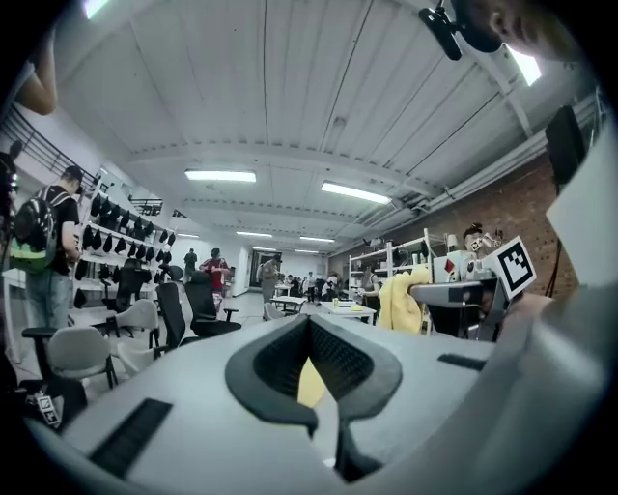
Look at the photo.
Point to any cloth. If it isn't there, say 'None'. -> column 400, row 303
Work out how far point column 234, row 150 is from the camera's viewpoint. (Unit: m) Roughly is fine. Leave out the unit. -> 1.7
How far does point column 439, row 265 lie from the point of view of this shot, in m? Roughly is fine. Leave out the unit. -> 1.7
